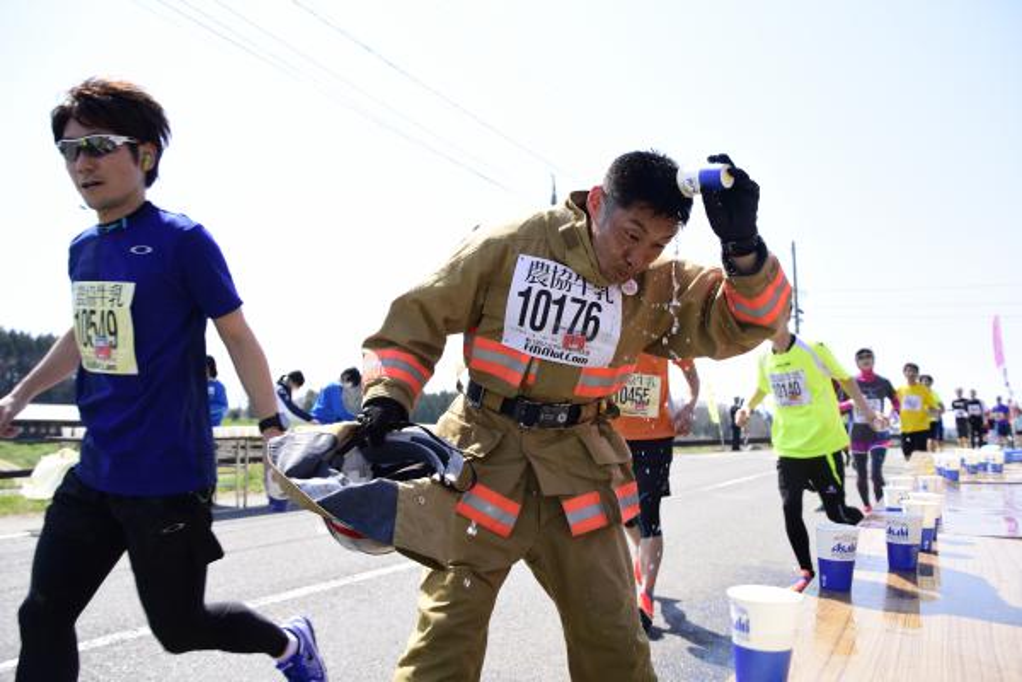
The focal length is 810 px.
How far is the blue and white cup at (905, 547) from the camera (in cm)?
300.8
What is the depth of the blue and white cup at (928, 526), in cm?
333.1
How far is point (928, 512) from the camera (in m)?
3.427
